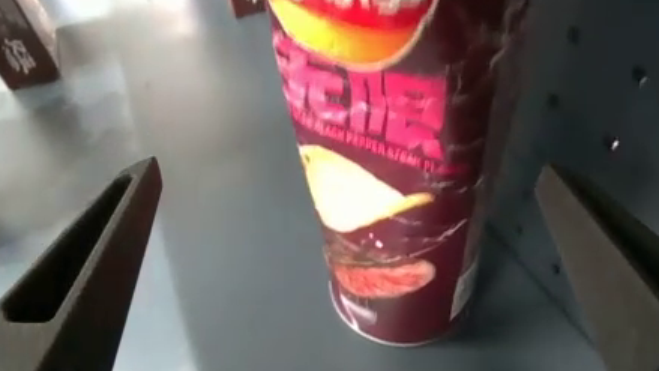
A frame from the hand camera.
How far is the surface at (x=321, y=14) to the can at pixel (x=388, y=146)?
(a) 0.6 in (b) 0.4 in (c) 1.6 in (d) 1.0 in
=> c
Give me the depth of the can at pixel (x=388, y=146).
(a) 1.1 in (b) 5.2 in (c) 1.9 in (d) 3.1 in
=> b
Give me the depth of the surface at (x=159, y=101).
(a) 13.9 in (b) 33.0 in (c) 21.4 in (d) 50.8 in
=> a
